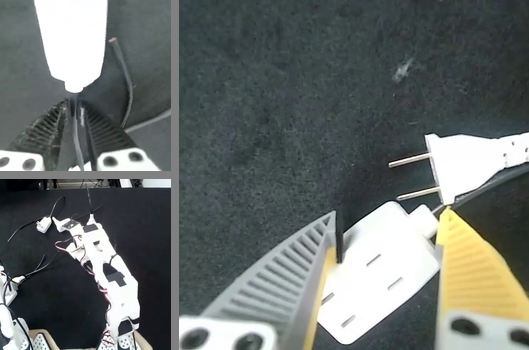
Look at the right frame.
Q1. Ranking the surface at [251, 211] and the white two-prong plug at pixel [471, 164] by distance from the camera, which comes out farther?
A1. surface at [251, 211]

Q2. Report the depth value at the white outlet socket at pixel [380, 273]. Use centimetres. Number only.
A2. 11.7

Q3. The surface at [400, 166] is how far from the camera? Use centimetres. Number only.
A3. 12.5

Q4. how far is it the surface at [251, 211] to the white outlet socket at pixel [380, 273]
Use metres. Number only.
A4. 0.057

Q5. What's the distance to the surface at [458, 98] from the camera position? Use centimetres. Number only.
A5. 11.7

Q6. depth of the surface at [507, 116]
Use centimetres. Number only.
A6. 11.8

